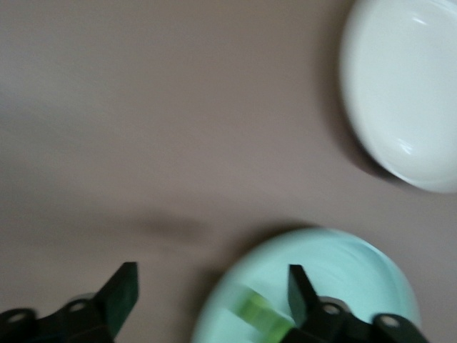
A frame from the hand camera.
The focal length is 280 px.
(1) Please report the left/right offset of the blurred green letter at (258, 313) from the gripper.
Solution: Right by 33 mm
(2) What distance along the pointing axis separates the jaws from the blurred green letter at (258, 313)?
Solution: Around 63 mm
